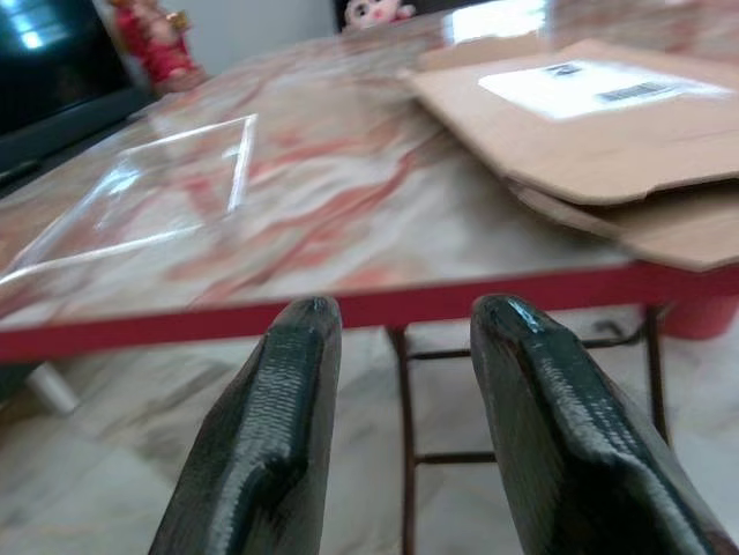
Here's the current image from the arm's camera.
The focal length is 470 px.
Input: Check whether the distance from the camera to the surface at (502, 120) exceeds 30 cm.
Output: nope
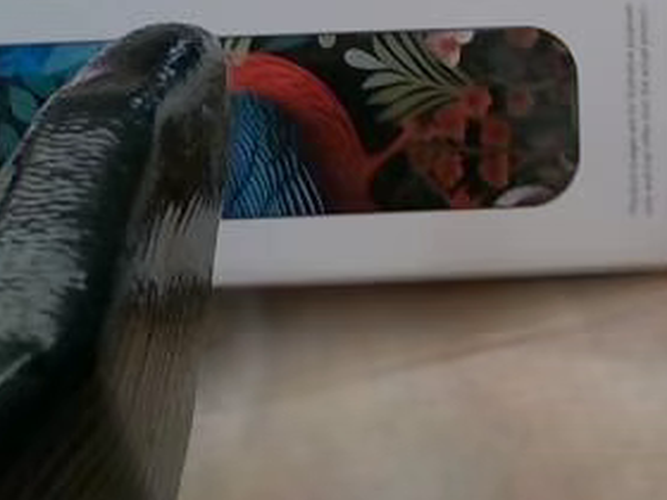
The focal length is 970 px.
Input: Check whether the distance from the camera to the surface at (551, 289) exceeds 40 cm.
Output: nope
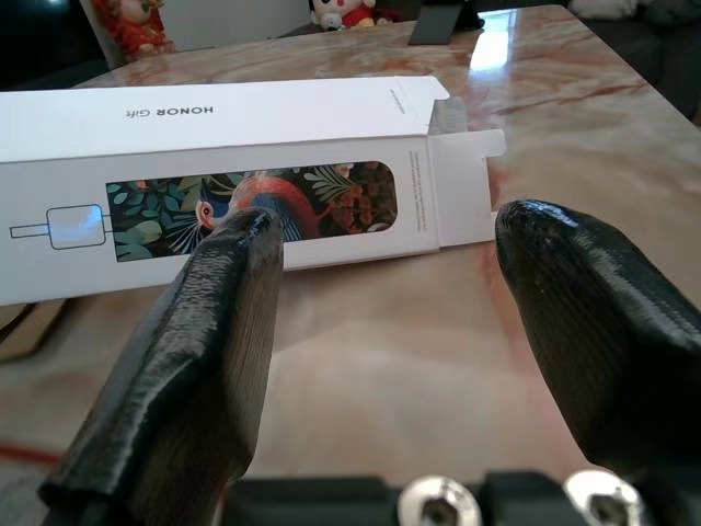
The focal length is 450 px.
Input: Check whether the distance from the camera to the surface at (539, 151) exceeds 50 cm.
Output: nope
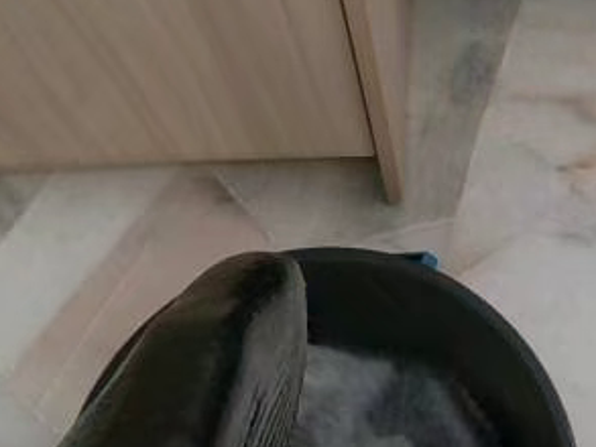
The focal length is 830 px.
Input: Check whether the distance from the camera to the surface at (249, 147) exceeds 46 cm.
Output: yep
